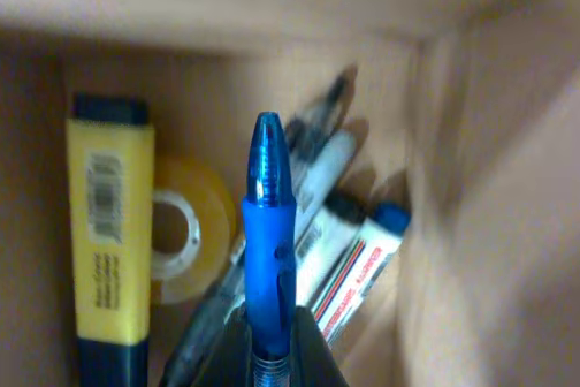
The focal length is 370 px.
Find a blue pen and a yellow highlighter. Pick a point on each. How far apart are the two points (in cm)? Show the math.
Blue pen: pixel (268, 235), depth: about 7.7 cm
Yellow highlighter: pixel (111, 235), depth: about 11.9 cm
Difference in the image plane: about 5.1 cm
Depth difference = 11.9 - 7.7 = 4.2 cm
Distance = sqrt(difference in the image plane^2 + depth difference^2) = sqrt(5.1^2 + 4.2^2) = 6.6 cm
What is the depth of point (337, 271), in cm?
14.0
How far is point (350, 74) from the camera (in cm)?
13.6
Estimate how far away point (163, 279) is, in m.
0.138
